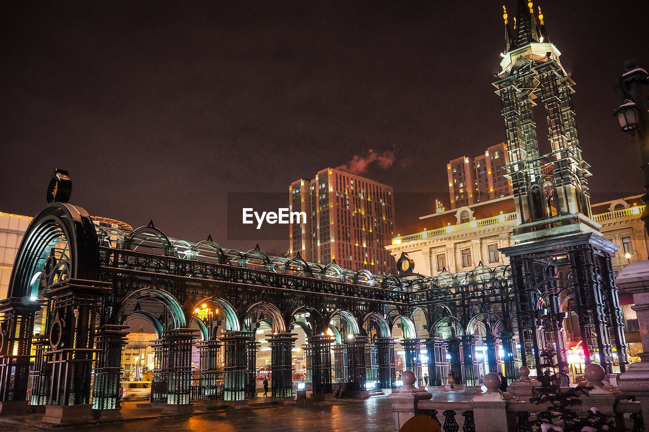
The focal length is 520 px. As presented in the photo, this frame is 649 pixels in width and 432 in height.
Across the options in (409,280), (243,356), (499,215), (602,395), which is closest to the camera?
(602,395)

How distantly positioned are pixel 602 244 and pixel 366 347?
48.0 ft

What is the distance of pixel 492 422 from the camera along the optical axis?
1056cm

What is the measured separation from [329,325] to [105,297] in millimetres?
14223

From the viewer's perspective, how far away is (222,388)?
27125 millimetres

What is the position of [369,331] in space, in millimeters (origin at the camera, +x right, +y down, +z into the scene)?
(2886, 7384, 32844)

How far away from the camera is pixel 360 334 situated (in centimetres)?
3133

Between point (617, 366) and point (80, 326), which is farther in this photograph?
point (617, 366)

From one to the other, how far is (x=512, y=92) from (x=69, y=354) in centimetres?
2908

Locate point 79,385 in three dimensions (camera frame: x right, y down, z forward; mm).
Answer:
(-7831, 5437, 16531)

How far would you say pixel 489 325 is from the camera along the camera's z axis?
3462 cm

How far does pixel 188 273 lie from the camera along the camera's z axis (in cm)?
2350

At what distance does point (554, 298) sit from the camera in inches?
1173

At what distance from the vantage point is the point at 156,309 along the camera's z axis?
24875 millimetres

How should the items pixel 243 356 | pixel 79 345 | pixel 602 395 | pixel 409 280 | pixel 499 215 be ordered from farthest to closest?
pixel 499 215
pixel 409 280
pixel 243 356
pixel 79 345
pixel 602 395

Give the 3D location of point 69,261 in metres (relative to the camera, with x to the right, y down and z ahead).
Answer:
(-8.77, 1.57, 17.78)

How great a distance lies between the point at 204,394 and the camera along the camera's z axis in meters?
25.9

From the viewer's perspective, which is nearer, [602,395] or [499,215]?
[602,395]

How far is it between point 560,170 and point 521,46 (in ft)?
30.9

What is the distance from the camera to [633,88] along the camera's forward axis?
34.2 feet

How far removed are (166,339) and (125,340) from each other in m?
1.68

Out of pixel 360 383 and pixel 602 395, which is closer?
pixel 602 395

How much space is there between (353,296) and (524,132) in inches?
587
